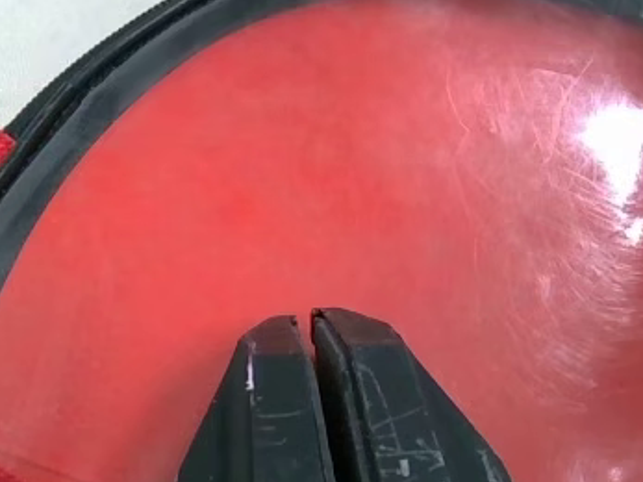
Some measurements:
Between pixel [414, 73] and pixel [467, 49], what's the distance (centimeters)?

1.3

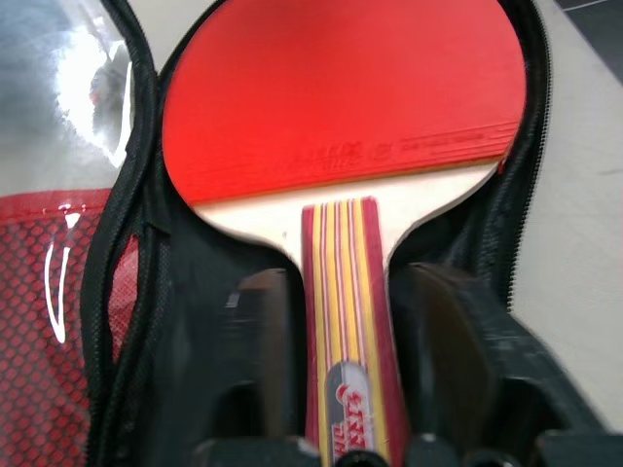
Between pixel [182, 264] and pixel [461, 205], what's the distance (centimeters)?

9.0

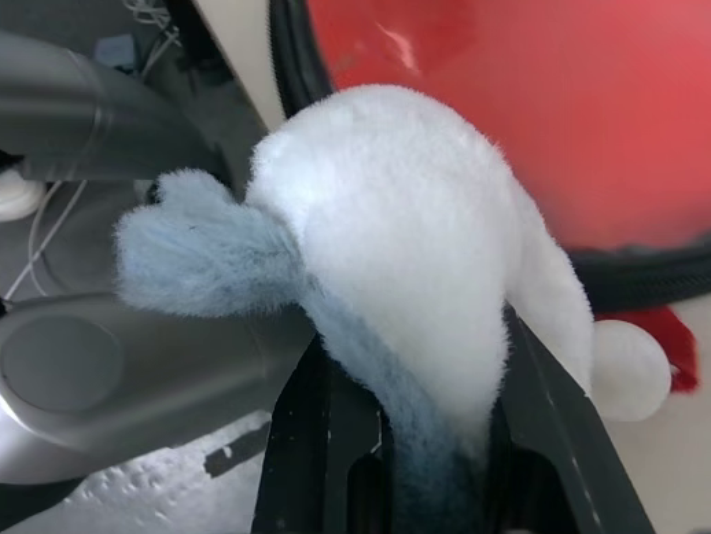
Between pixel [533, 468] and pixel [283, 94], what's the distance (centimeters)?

13.4

